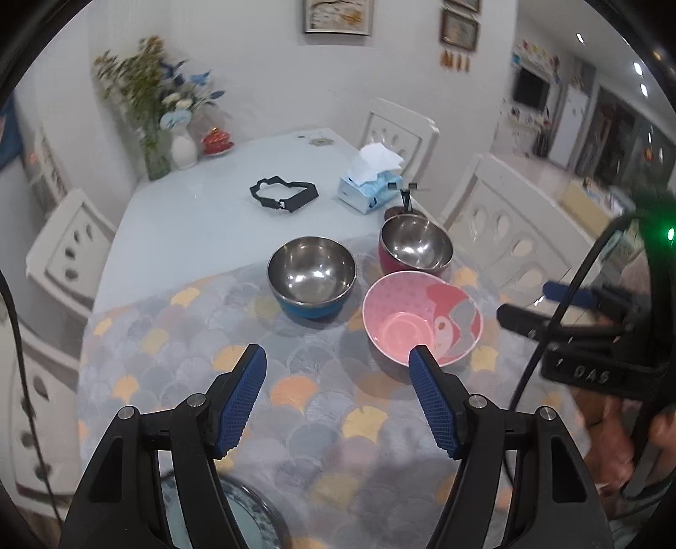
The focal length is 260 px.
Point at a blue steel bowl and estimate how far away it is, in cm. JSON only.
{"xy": [311, 273], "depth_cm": 38.4}
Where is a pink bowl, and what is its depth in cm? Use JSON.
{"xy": [409, 309], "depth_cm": 36.1}
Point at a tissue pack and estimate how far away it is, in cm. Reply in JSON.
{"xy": [367, 197], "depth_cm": 51.4}
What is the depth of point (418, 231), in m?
0.414
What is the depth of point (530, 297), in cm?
40.3
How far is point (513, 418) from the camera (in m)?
0.065
